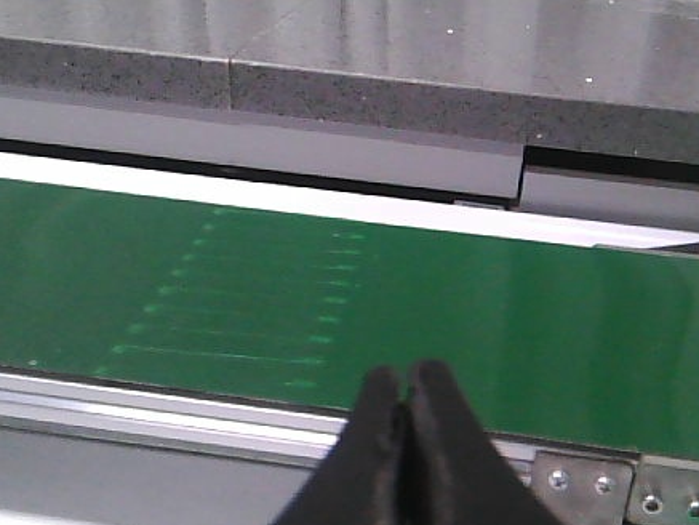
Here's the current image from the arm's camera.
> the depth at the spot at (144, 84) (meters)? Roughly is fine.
0.60m.
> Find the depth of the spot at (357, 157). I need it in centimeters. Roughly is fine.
61cm.
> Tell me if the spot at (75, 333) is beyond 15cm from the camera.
Yes.
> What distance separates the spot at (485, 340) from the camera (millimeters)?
331mm.
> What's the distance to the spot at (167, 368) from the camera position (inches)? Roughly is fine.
12in.
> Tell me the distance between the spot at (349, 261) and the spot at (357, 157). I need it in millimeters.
244mm.
